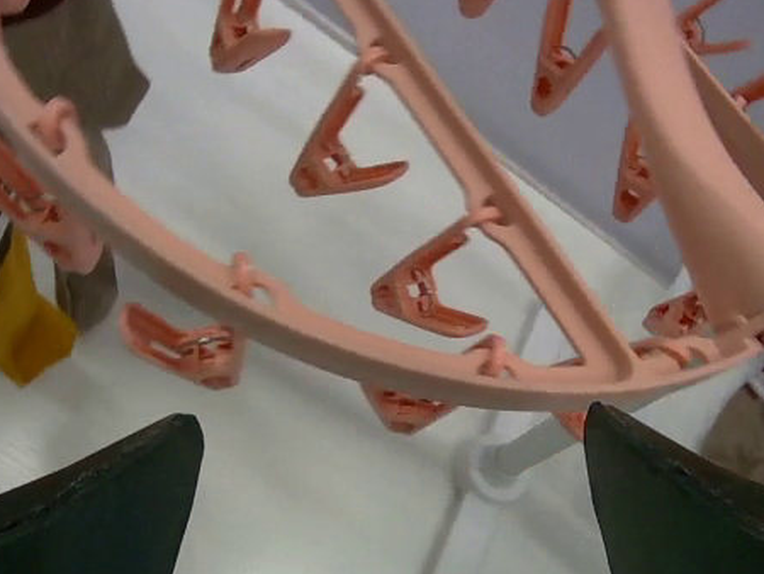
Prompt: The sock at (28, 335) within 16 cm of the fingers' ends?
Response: No.

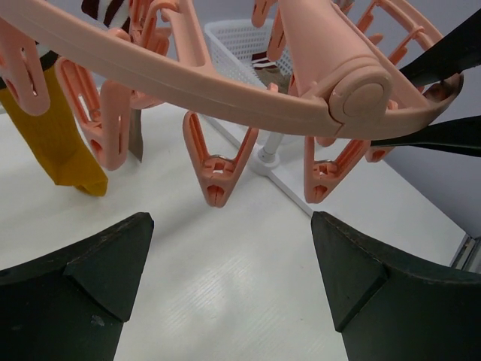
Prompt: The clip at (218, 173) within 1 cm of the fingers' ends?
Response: No.

